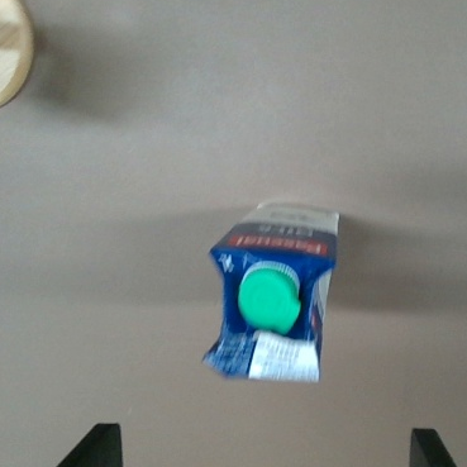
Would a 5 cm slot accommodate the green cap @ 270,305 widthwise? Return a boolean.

True

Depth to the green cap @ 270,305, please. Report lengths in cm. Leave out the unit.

26.3

